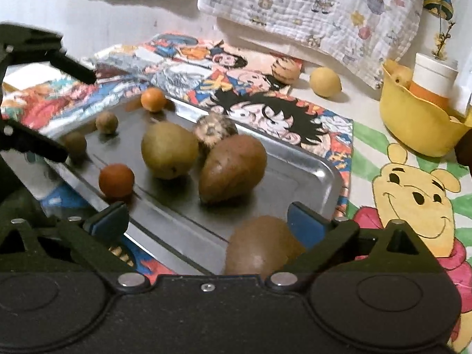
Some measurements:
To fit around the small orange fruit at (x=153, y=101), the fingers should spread 35 millimetres.
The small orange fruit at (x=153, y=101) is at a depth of 353 millimetres.
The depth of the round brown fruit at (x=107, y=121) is 302 millimetres.
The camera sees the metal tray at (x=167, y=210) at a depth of 231 millimetres.
